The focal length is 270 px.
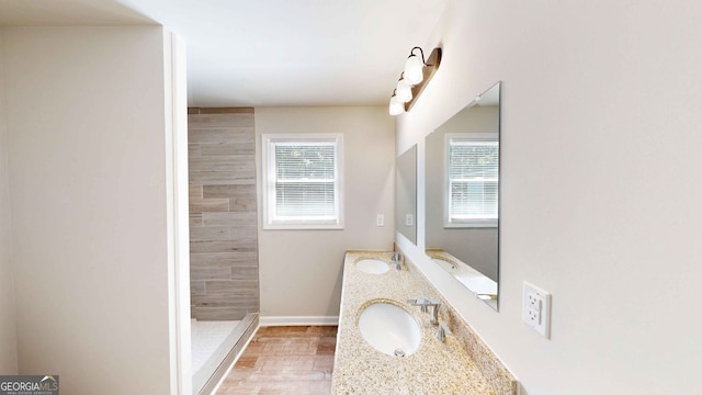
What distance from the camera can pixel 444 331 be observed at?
45.6 inches

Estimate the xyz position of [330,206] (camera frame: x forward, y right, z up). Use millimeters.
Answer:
(2912, -221, -101)

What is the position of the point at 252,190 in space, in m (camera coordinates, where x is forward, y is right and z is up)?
(2.84, -1.04, 0.08)

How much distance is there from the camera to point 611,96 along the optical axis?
19.0 inches

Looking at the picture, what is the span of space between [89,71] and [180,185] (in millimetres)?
701

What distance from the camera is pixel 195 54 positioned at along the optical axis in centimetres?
174

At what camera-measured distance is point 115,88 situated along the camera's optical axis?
4.48ft

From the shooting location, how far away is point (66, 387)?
141 centimetres

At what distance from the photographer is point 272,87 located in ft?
7.50

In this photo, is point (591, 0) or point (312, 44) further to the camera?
point (312, 44)

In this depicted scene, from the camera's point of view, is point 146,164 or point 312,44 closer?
point 146,164

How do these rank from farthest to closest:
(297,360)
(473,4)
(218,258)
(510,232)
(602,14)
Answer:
(218,258)
(297,360)
(473,4)
(510,232)
(602,14)

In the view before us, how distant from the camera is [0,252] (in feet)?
4.39

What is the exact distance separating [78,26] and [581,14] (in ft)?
6.77

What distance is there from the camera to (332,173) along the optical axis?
290cm

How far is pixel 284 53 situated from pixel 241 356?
2.41m

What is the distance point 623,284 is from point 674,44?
1.25 ft

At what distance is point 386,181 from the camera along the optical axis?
284 centimetres

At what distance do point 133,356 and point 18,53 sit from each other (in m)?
1.64

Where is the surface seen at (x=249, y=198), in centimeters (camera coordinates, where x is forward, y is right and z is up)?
(284, -107, -1)

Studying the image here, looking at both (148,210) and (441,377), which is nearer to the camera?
(441,377)

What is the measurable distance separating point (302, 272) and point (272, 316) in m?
0.56

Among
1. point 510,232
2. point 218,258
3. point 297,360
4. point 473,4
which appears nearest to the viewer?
point 510,232
